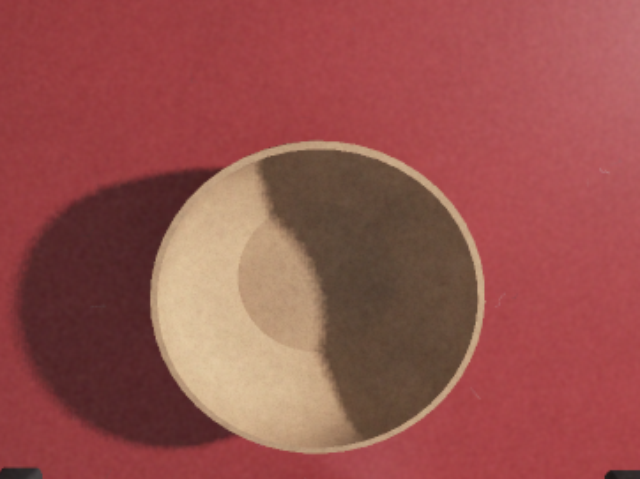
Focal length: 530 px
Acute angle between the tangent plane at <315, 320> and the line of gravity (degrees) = 90
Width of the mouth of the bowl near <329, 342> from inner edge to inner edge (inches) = 5
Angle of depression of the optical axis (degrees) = 74
